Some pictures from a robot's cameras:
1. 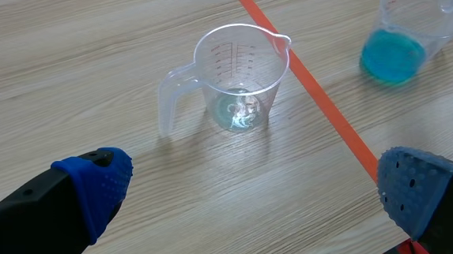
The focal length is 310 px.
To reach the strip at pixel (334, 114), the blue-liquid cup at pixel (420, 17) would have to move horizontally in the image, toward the left.
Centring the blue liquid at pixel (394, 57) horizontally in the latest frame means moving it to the left.
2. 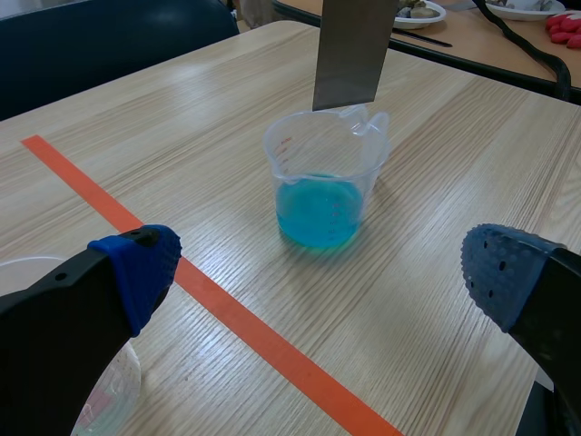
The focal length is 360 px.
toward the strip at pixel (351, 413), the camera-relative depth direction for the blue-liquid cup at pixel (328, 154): closer
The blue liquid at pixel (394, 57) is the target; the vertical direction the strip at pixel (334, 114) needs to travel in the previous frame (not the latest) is up.
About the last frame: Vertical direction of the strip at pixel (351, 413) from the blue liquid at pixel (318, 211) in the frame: down
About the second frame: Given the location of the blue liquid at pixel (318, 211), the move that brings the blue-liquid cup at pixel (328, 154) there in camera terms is 1.2 cm left, 5.3 cm down and 4.5 cm back.
